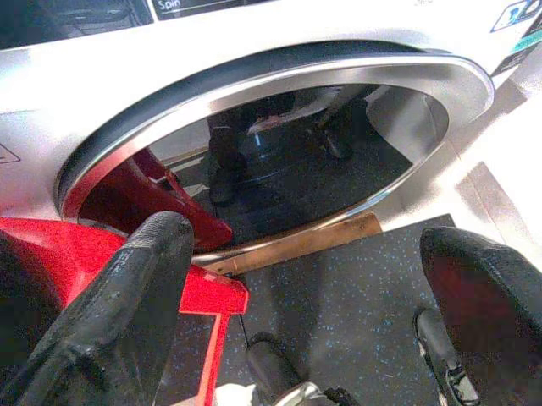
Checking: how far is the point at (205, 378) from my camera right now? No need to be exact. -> From the lens, the point at (205, 378) is about 49 cm away.
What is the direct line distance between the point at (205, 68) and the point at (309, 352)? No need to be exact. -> As the crow flies, the point at (205, 68) to the point at (309, 352) is 57 cm.
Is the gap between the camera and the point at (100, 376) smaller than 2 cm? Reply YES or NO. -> NO.
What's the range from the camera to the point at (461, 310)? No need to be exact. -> The camera is separated from the point at (461, 310) by 8 cm.
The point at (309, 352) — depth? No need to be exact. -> The point at (309, 352) has a depth from the camera of 63 cm.
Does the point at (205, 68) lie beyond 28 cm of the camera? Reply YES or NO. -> NO.
